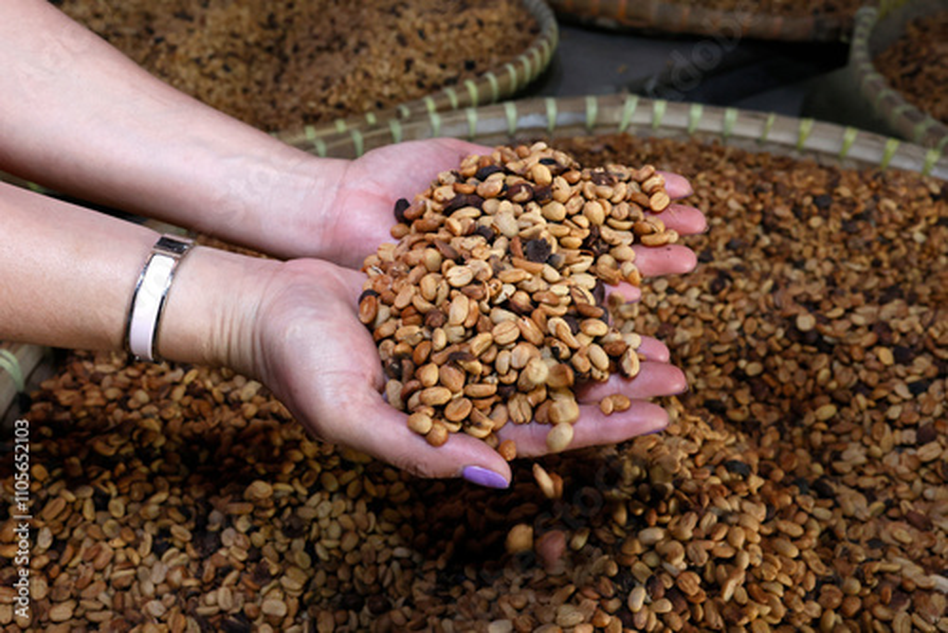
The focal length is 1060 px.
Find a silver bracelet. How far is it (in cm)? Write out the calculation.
Pixel: (154, 294)
Edges: (135, 355), (173, 235)
Apparent span = sqrt((173 - 135)^2 + (355 - 235)^2) = 126 px
True span ≈ 5.3 cm
Depth = focal length * true span / apparent span = 1060 * 5.3 / 126 = 44.6 cm
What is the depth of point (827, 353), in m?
0.585
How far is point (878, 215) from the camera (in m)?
0.660
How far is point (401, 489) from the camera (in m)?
0.526
